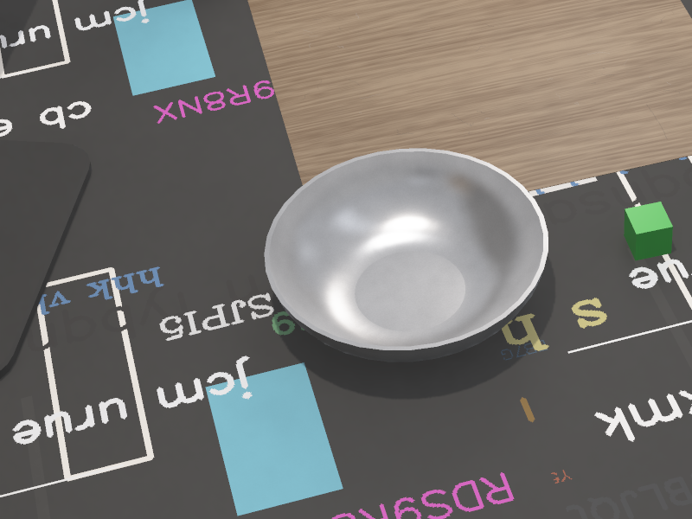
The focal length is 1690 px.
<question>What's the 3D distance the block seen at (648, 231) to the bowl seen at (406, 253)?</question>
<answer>0.153 meters.</answer>
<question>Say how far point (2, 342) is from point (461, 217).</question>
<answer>0.300 meters.</answer>
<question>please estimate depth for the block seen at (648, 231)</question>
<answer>1.044 meters.</answer>
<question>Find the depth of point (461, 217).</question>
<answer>1.082 meters.</answer>
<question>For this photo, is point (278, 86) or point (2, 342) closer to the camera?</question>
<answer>Point (2, 342).</answer>
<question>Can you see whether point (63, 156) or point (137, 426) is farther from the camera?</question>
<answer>Point (63, 156).</answer>
